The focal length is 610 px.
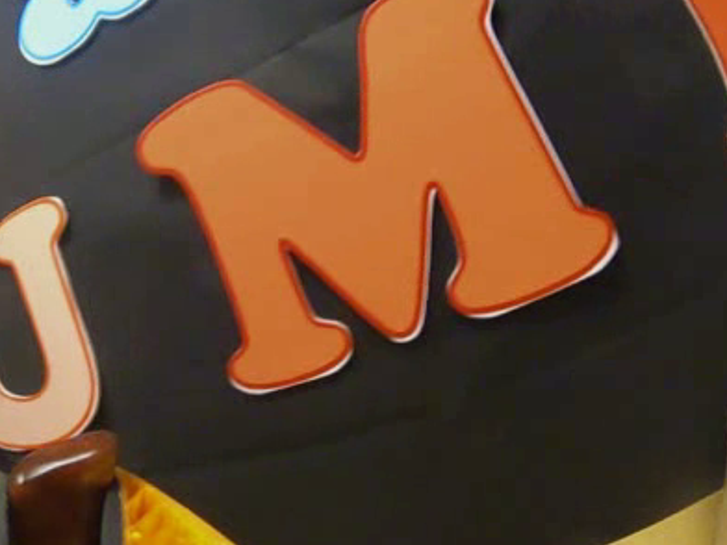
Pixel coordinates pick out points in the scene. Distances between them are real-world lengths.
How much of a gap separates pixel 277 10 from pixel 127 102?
19.2 cm

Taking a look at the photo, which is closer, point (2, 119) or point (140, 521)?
point (140, 521)

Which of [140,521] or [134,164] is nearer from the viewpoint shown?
[140,521]

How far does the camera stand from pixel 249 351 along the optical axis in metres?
0.532

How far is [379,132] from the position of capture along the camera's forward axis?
0.487 m

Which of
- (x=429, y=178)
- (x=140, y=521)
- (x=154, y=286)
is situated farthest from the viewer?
(x=154, y=286)

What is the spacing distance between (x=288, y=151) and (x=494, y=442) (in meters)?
0.347

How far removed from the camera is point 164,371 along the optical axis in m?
0.556

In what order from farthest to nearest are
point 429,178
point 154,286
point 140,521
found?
point 154,286, point 429,178, point 140,521

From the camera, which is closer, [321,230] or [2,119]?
[321,230]

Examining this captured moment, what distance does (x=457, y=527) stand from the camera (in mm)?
540

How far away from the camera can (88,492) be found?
11.4cm

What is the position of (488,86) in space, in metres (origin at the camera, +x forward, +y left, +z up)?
(0.472, -0.117, 0.162)

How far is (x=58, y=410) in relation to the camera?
1.928 ft

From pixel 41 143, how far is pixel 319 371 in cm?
42.0

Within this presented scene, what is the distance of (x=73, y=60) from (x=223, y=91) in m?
0.219

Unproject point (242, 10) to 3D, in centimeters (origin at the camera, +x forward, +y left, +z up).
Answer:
(50.9, 9.5, 27.9)

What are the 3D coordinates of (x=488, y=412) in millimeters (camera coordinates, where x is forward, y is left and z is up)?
(518, -123, -136)

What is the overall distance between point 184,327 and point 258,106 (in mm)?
242

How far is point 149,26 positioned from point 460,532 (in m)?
0.659

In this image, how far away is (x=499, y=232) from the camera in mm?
486

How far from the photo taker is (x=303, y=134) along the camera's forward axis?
49.7 cm

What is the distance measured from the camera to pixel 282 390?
21.03 inches
